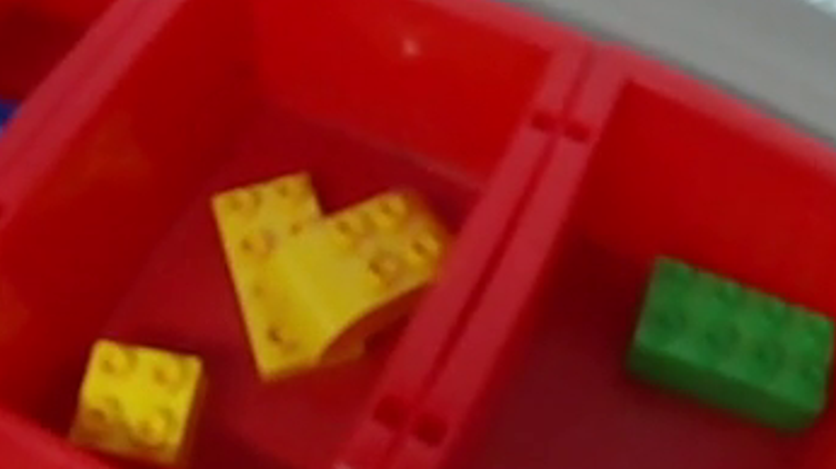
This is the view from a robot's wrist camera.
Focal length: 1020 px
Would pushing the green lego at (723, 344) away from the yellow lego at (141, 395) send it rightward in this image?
yes

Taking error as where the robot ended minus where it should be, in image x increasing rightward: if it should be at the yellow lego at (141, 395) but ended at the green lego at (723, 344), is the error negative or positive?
positive

